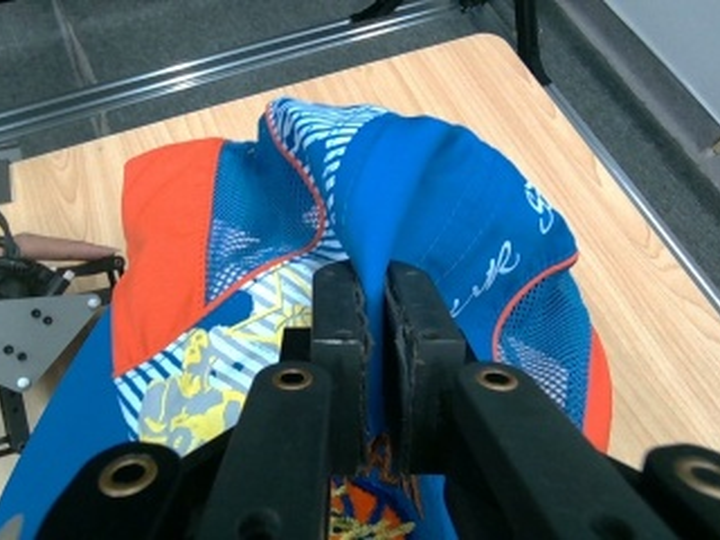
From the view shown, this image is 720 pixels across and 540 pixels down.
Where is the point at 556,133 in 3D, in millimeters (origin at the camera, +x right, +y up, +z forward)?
(196, 136, 503)

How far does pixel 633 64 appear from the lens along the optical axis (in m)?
1.41

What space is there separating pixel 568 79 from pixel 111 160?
4.394 feet

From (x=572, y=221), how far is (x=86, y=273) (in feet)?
1.33

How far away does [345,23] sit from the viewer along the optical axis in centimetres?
136.0

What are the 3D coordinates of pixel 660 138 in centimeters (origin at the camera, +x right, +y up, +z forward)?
(79.5, 35.1, 135.3)

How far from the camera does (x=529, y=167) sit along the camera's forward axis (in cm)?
48.0

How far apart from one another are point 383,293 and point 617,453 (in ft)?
1.18

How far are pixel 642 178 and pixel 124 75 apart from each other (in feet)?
4.44

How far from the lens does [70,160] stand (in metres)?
0.42

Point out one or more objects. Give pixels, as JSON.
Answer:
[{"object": "blue cap", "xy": [446, 212]}]

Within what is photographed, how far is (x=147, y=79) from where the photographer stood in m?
1.20

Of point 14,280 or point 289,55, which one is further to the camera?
point 289,55

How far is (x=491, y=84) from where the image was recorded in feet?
1.71

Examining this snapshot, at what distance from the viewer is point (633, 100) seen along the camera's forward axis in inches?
55.10

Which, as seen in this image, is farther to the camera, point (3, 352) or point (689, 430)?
point (689, 430)

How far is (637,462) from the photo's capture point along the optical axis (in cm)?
37.5

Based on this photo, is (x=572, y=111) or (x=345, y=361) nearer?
(x=345, y=361)
